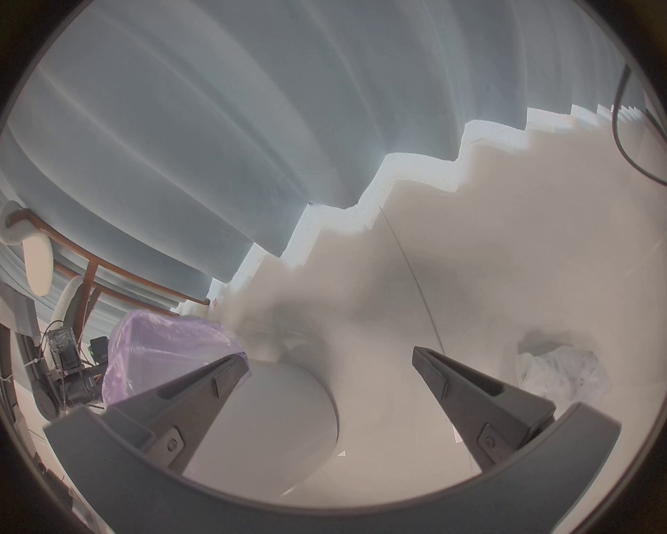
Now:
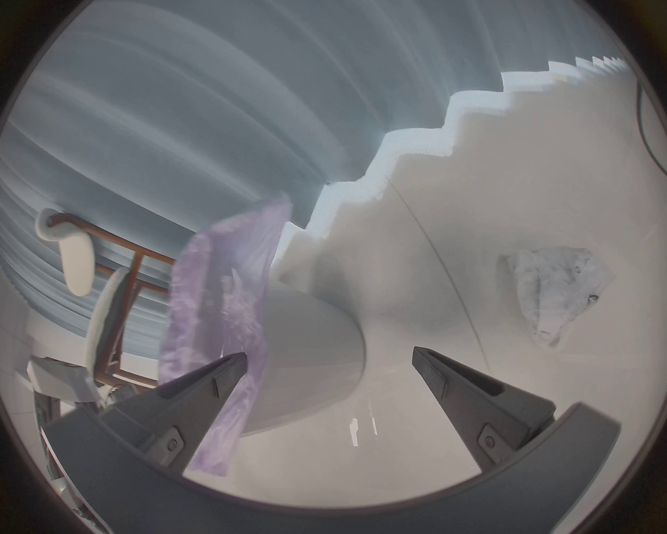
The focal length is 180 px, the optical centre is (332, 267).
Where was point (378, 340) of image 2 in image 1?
[355, 410]
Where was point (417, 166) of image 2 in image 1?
[420, 202]
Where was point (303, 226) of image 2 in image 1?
[277, 252]
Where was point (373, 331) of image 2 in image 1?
[350, 399]
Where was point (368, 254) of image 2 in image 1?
[351, 305]
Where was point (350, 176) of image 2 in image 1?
[339, 202]
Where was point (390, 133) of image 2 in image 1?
[391, 155]
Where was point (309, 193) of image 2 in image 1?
[287, 214]
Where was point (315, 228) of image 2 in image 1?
[291, 254]
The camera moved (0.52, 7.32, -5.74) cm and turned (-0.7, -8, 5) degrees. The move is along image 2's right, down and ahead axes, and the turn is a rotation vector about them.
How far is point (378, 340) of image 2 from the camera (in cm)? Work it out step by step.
In image 1: (355, 410)
Lens distortion: too large to triangulate
Estimated depth ~ 24.9 cm
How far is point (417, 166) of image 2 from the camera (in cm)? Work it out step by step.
In image 1: (420, 202)
Lens distortion: too large to triangulate
Estimated depth ~ 30.6 cm
